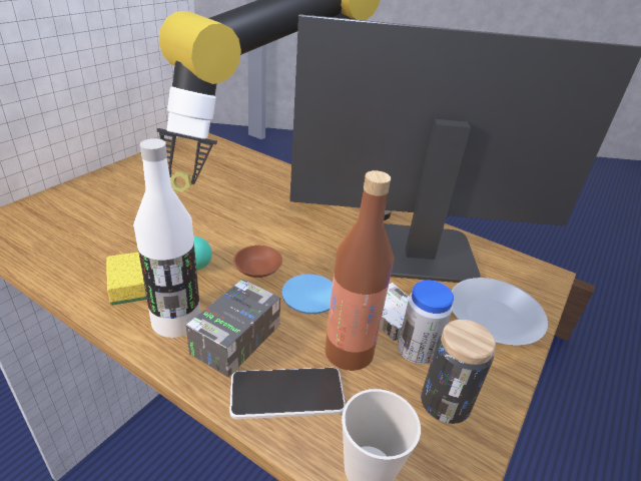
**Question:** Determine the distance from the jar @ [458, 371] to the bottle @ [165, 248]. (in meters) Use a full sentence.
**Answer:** The 3D distance between the jar @ [458, 371] and the bottle @ [165, 248] comes to 0.405 m.

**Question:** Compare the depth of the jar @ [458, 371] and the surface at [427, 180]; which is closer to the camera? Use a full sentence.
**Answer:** The nearer to the camera, of the jar @ [458, 371] and the surface at [427, 180], is the jar @ [458, 371].

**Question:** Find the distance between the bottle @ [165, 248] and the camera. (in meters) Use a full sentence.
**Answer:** Along the camera's viewing axis, the bottle @ [165, 248] is 0.634 m out.

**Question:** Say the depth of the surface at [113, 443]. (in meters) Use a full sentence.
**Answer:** The estimated depth of the surface at [113, 443] from the camera is 1.533 m.

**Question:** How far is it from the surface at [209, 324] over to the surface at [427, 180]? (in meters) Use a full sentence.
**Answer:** The real-world distance between the surface at [209, 324] and the surface at [427, 180] is approximately 0.436 m.

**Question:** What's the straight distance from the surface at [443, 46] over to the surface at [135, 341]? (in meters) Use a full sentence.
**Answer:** The Euclidean distance from the surface at [443, 46] to the surface at [135, 341] measures 0.644 m.

